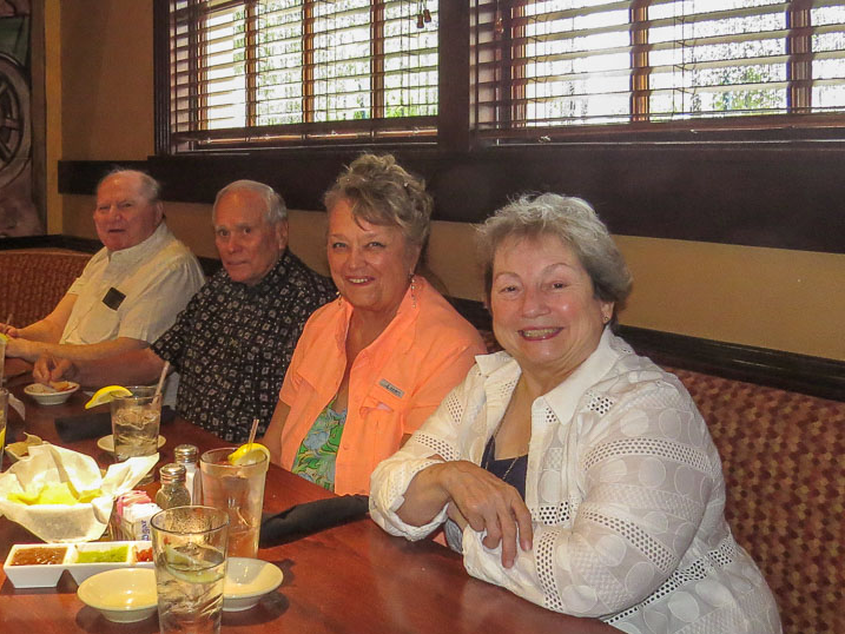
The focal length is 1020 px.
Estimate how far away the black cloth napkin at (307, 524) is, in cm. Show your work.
Edge pixels: (259, 534), (368, 500)
Physical size ≈ 17.7 cm
Size in the image = √((368 − 259)² + (534 − 500)²) = 114 px
Distance = focal length × physical size ÷ size in the image = 1020 × 17.7 ÷ 114 = 158.4 cm
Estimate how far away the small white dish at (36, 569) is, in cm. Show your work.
Edge pixels: (3, 567), (66, 567)
Physical size ≈ 8.5 cm
Size in the image = 66 − 3 = 63 px
Distance = focal length × physical size ÷ size in the image = 1020 × 8.5 ÷ 63 = 137.6 cm
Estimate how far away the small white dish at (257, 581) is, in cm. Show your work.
Edge pixels: (224, 581), (283, 581)
Physical size ≈ 7.7 cm
Size in the image = 283 − 224 = 59 px
Distance = focal length × physical size ÷ size in the image = 1020 × 7.7 ÷ 59 = 133.1 cm
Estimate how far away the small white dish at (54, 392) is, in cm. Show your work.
Edge pixels: (23, 391), (78, 388)
Physical size ≈ 13.1 cm
Size in the image = √((78 − 23)² + (391 − 388)²) = 55 px
Distance = focal length × physical size ÷ size in the image = 1020 × 13.1 ÷ 55 = 242.9 cm
